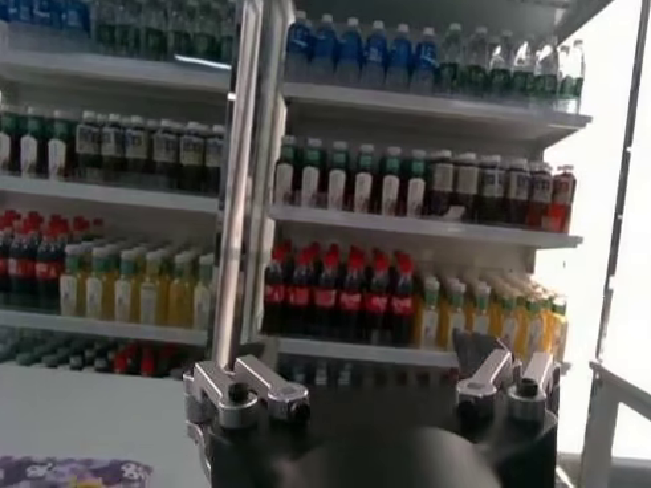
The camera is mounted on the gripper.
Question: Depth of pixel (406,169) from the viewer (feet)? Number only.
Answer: 4.0

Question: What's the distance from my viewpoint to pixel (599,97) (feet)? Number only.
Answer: 4.7

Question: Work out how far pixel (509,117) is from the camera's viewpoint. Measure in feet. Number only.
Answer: 4.0

